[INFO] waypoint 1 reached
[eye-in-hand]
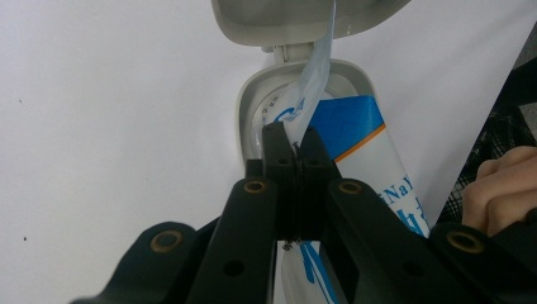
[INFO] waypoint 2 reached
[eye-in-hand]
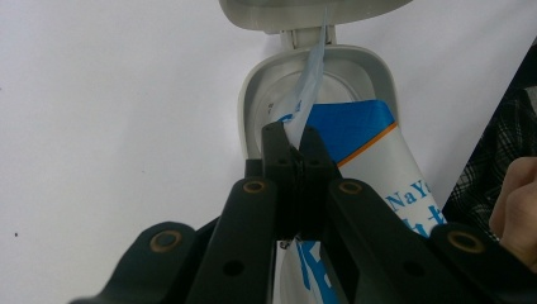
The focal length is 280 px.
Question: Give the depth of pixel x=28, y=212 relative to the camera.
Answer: 0.214 metres

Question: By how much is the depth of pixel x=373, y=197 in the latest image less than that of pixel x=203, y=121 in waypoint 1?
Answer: 0.161 metres

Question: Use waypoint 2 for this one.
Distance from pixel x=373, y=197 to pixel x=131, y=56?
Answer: 0.208 metres

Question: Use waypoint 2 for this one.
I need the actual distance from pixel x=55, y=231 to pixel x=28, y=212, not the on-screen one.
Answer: 0.024 metres

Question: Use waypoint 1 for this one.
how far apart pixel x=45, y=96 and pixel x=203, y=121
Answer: 0.128 metres

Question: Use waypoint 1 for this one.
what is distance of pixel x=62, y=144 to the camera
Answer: 0.226 metres

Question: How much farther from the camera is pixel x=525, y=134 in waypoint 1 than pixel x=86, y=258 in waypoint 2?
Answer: 0.134 metres

